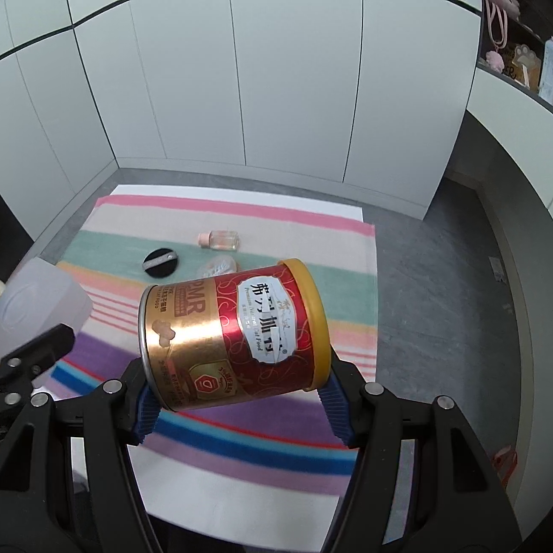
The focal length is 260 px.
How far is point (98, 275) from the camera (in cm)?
39.9
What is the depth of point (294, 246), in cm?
40.1
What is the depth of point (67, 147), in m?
1.081
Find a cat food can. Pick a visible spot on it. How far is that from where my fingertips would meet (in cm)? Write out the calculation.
Where the fingertips would meet: pixel (242, 340), depth ~ 12.9 cm
Cat food can: pixel (231, 335), depth ~ 7.9 cm
Forward = object depth - fingertip depth = 7.9 - 12.9 = -5.0 cm
Right of the fingertips ~ -0.4 cm
Down from the fingertips ~ -1.6 cm
Straight-line distance = sqrt(forward**2 + right**2 + down**2) = sqrt((-5.0)**2 + (-0.4)**2 + (-1.6)**2) = 5.3 cm
